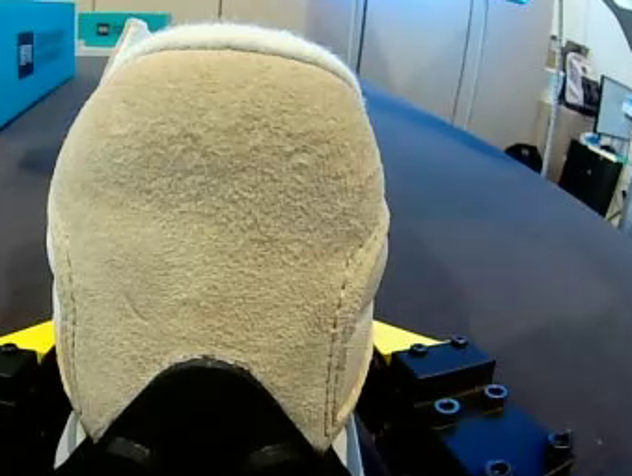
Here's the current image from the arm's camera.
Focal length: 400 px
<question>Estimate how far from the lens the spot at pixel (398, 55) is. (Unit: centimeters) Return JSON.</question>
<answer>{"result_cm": 215.6}</answer>
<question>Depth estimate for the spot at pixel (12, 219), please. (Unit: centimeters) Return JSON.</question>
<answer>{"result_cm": 18.8}</answer>
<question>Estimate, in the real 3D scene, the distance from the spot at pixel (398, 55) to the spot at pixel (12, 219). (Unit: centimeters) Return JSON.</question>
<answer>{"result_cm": 234.2}</answer>
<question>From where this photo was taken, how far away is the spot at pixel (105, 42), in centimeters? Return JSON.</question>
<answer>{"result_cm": 134.4}</answer>
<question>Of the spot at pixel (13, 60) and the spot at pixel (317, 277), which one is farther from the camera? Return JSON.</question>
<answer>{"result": "spot at pixel (13, 60)"}</answer>
